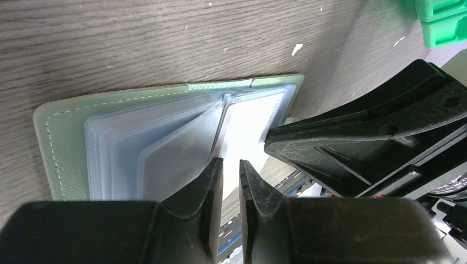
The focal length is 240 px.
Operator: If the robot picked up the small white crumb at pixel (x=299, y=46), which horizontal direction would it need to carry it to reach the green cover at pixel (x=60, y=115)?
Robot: Left
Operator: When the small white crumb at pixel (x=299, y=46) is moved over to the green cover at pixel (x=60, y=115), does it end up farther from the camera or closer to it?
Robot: Closer
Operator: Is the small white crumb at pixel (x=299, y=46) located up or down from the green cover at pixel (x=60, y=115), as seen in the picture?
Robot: Up
